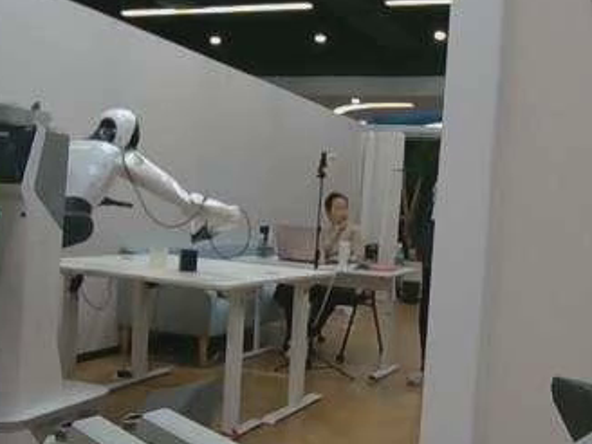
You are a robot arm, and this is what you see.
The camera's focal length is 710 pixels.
From the lens, the spot at (255, 363) is about 4.88 metres away.
Straight-line distance, the spot at (379, 345) to the spot at (508, 4): 5.14 metres.
The distance separating the spot at (94, 80) and the spot at (213, 65) is roughly 1.26 metres.
The spot at (156, 259) appears at a camera distance of 3.74 metres.
The spot at (269, 49) lies at a distance from the spot at (156, 259) of about 3.90 metres.
